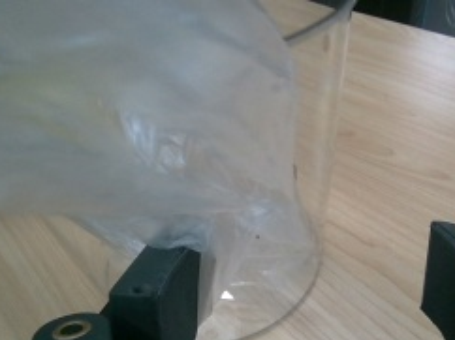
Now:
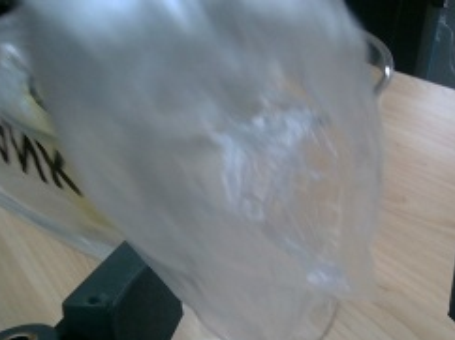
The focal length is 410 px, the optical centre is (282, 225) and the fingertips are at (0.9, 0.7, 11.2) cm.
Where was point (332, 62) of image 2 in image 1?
out of view
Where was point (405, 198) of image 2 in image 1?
[392, 150]
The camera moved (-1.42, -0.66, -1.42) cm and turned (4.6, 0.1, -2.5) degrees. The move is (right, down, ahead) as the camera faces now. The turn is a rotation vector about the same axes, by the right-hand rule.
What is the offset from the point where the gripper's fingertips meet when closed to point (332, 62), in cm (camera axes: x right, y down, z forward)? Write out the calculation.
In image 1: out of view, so can't triangulate
Depth ≈ 9.8 cm
Right of the camera = (x − centre x) × depth ÷ focal length = (332 − 282) × 9.8 ÷ 410 = 1.2 cm
Down from the camera = (y − centre y) × depth ÷ focal length = (62 − 225) × 9.8 ÷ 410 = -3.9 cm
From the fingertips = (right, down, depth) − fingertips = (1.2, -3.9, 9.8) − (0.9, 0.7, 11.2) = (0.3, -4.6, -1.4) cm
Between the fingers? no
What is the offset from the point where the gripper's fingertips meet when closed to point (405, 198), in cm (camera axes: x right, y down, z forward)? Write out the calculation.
In image 1: (392, 150)
Lens distortion: small, but the point shifts too little to triangulate reliably
Depth ≈ 35.8 cm
Right of the camera = (x − centre x) × depth ÷ focal length = (405 − 282) × 35.8 ÷ 410 = 10.7 cm
Down from the camera = (y − centre y) × depth ÷ focal length = (198 − 225) × 35.8 ÷ 410 = -2.4 cm
From the fingertips = (right, down, depth) − fingertips = (10.7, -2.4, 35.8) − (0.9, 0.7, 11.2) = (9.8, -3.1, 24.6) cm
Between the fingers? no
